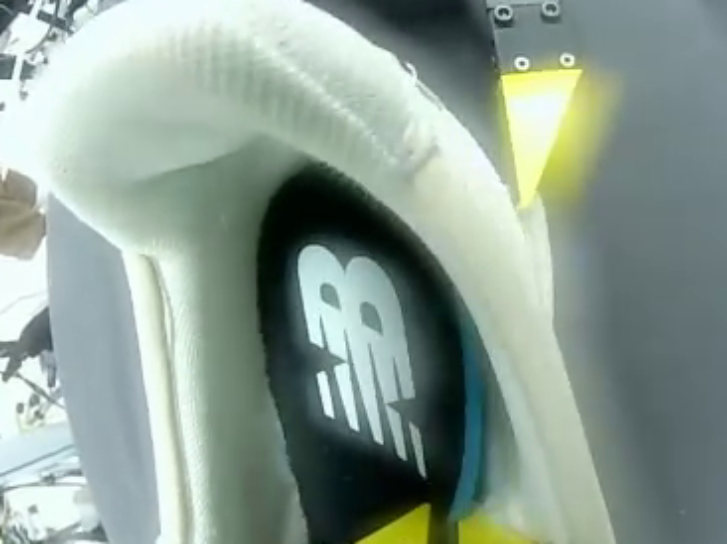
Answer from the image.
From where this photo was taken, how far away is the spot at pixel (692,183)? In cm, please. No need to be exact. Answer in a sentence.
It's 11 centimetres away.
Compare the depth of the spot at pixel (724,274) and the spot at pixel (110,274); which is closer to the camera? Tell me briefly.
The spot at pixel (724,274), by the look of it.
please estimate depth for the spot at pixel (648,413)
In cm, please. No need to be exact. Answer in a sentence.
That's 11 centimetres.
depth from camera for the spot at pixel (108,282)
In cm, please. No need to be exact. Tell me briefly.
Maybe 20 centimetres.
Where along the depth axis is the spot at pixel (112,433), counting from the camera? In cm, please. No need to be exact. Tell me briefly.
About 19 centimetres.
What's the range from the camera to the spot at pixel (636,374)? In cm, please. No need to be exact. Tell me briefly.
Roughly 11 centimetres from the viewpoint.
